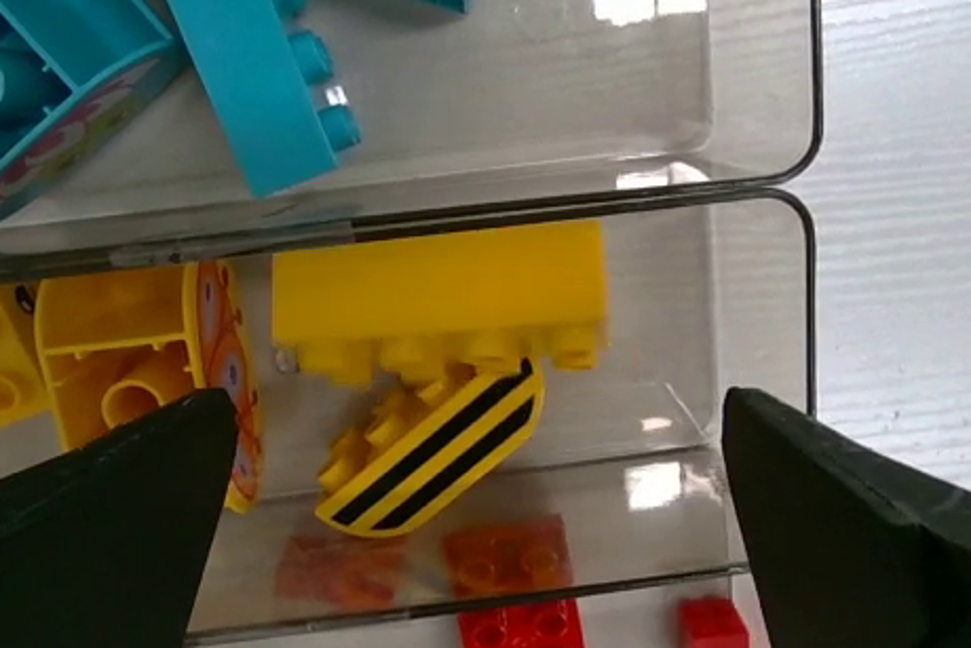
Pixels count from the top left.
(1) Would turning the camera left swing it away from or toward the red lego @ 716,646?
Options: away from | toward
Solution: away from
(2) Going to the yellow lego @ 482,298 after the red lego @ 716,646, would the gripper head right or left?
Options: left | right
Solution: left
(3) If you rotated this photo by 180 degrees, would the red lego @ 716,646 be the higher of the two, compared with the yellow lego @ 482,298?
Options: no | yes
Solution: yes
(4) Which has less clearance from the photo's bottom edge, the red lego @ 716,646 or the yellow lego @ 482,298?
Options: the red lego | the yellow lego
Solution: the red lego
